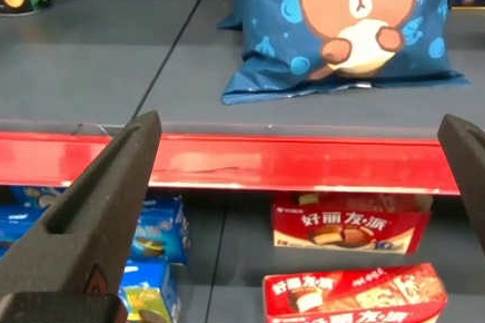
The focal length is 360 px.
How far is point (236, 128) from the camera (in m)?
0.267
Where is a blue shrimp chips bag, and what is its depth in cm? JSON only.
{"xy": [346, 6], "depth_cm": 25.8}
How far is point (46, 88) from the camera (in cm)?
31.0
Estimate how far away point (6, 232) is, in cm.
53.9
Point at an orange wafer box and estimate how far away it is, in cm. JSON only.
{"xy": [391, 297], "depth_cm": 47.9}
